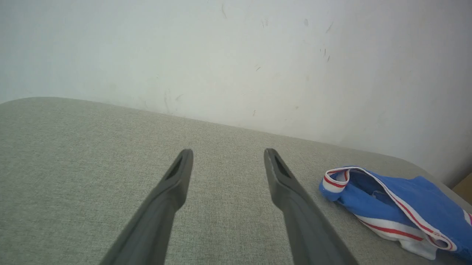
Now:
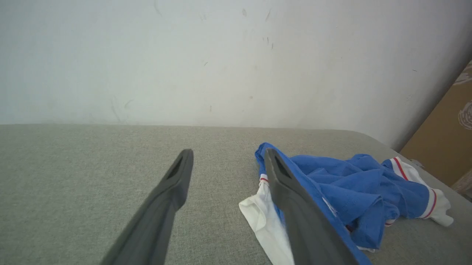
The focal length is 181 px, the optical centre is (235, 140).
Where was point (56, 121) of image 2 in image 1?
[114, 103]
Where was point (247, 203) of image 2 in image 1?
hidden
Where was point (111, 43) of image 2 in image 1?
[177, 39]
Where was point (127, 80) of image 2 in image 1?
[183, 75]
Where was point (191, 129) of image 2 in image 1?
[237, 128]
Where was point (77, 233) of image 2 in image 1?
[134, 207]
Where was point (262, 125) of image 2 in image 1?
[302, 137]
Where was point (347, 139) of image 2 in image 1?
[398, 166]
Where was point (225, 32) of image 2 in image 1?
[283, 40]
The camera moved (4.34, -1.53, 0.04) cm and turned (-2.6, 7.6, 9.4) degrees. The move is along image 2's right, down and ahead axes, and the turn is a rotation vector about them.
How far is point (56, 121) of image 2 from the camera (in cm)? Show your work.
Match in image 1: (114, 103)
Lens distortion: too large to triangulate
Depth ≈ 46.2 cm
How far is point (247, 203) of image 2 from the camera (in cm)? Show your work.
Match in image 1: hidden, so can't triangulate
Depth ≈ 23.9 cm
